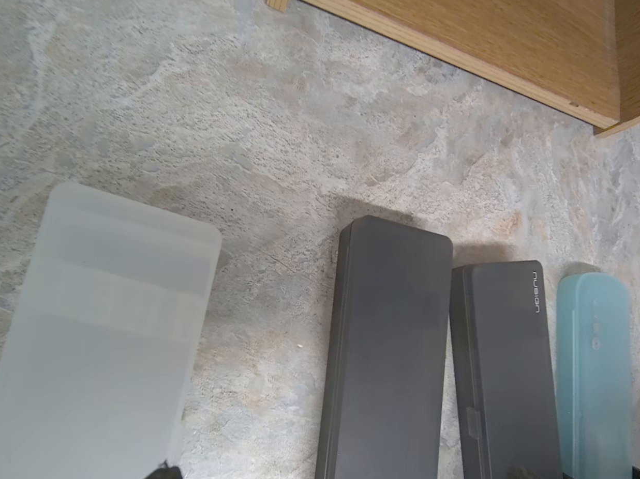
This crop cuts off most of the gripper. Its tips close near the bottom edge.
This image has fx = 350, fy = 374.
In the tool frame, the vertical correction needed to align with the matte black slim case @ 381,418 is 6 centimetres down.
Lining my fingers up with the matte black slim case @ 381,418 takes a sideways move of 2 centimetres right.
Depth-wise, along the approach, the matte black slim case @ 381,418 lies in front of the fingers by 7 centimetres.
